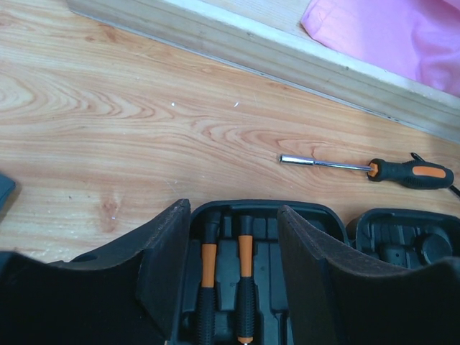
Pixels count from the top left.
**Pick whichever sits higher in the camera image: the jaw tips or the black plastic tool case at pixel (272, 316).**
the jaw tips

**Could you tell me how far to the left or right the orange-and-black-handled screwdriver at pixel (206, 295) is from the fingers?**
left: 1.9 centimeters

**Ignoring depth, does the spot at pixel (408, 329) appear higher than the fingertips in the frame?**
no

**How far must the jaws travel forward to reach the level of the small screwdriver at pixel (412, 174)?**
11.0 centimeters

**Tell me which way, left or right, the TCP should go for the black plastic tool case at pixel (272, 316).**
right

